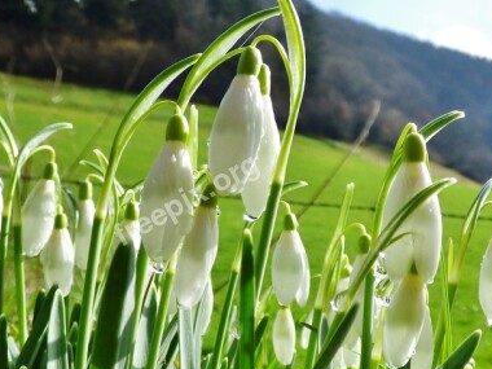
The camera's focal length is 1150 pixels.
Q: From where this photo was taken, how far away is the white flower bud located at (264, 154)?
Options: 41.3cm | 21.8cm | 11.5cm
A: 21.8cm
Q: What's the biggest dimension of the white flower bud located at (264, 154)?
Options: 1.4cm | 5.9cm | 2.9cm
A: 2.9cm
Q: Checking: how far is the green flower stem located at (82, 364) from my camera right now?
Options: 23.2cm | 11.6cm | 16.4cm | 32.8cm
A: 23.2cm
